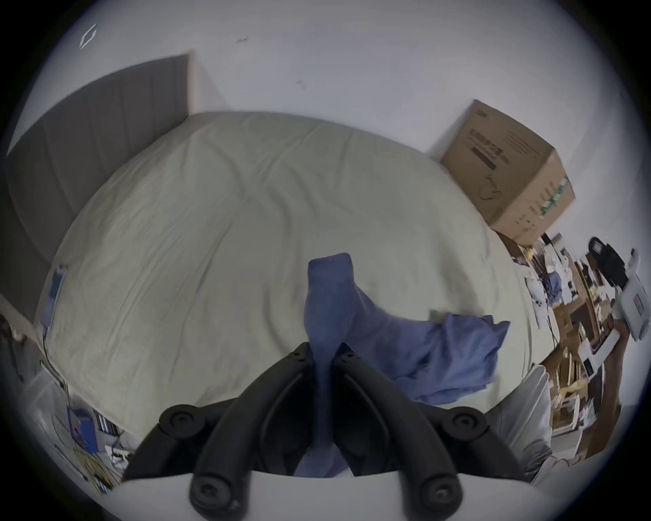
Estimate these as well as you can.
- estimated depth of point (459, 126): 30.8 in
- point (341, 103) depth from viewpoint: 29.8 in
- further back: point (489, 240) or point (278, 249): point (489, 240)
- measured depth of point (467, 369): 8.8 in
